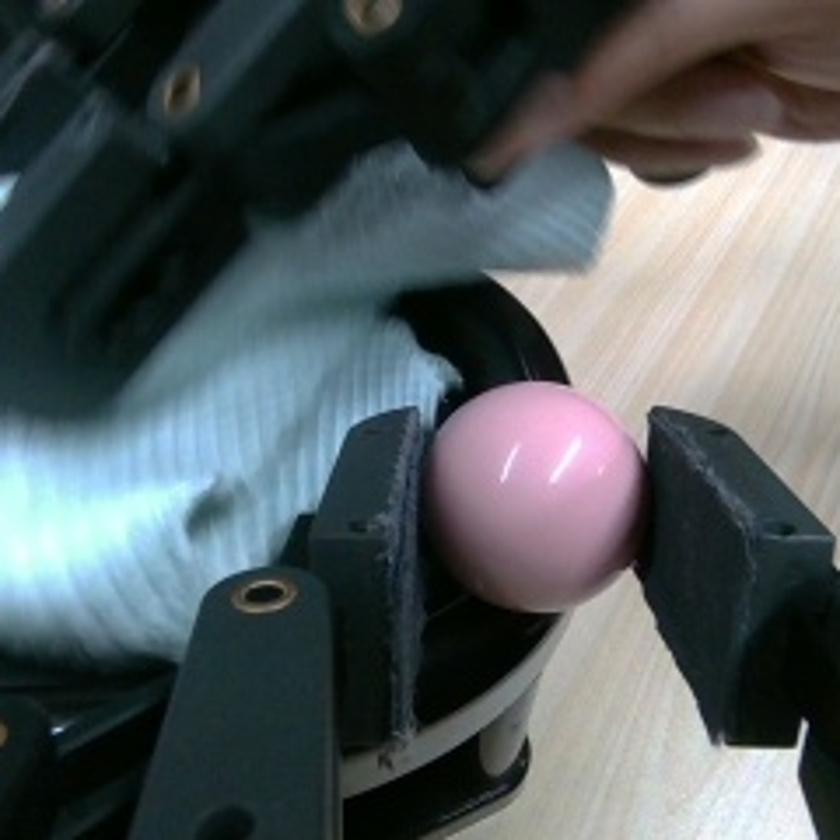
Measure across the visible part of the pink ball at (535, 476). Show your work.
Actual size ≈ 2.8 cm
Edge pixels: (535, 383), (535, 610)
Size in the image = 610 − 383 = 227 px
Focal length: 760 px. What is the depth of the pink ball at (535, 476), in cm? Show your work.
Distance from the camera = focal length × actual size / size in the image = 760 × 2.8 / 227 = 9.4 cm
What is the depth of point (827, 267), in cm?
35.2
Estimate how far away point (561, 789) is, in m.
0.203
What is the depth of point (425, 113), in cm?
8.4
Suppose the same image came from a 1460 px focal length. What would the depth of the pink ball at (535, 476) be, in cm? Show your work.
Distance from the camera = focal length × actual size / size in the image = 1460 × 2.8 / 227 = 18.0 cm
